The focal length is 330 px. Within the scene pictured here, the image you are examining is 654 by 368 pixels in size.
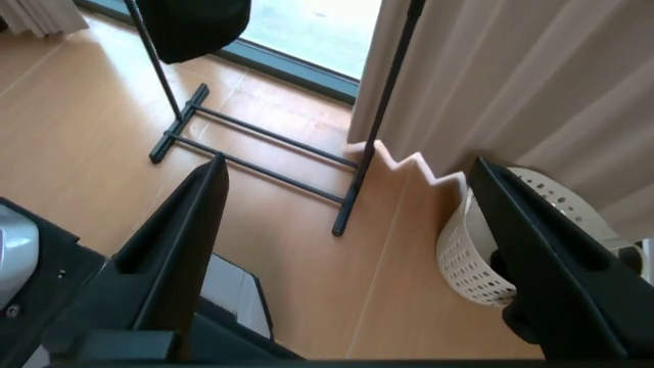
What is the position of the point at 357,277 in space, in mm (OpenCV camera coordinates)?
(105, 327, 1166)

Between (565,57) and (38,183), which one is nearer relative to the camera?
(565,57)

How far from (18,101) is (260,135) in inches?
39.21

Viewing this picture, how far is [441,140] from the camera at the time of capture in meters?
1.19

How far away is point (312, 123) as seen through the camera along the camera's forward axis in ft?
4.63

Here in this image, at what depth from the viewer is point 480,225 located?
48.83 inches

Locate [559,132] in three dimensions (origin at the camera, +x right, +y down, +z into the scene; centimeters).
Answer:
(62.1, -14.0, 87.8)

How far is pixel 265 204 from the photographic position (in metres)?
1.25

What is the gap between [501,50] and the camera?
0.83 m

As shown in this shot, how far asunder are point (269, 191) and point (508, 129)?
0.85 m

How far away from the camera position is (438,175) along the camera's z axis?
51.40 inches

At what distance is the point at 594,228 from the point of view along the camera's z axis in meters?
0.97

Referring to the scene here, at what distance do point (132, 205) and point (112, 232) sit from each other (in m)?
0.11

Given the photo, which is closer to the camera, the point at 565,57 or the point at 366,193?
the point at 565,57

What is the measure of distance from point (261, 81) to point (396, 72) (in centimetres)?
90.5

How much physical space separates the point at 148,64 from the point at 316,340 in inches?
53.30

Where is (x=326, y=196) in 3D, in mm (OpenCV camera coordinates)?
(-3, 46, 1268)

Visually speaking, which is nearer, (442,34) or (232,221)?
(442,34)

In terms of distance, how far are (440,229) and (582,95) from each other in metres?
0.64

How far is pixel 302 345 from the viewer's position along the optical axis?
1056 millimetres

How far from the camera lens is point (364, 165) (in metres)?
1.11
